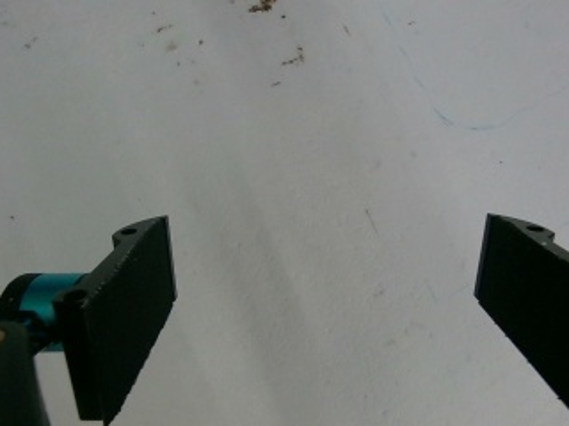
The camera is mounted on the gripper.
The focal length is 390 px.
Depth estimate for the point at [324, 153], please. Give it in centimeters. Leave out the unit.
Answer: 21.0
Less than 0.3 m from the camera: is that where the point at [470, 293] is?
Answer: Yes.
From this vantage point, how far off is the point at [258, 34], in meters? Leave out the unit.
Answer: 0.208
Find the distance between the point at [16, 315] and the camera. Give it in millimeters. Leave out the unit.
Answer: 68
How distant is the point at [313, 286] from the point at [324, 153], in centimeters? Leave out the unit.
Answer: 7.2
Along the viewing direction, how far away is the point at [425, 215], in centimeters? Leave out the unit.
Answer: 21.8
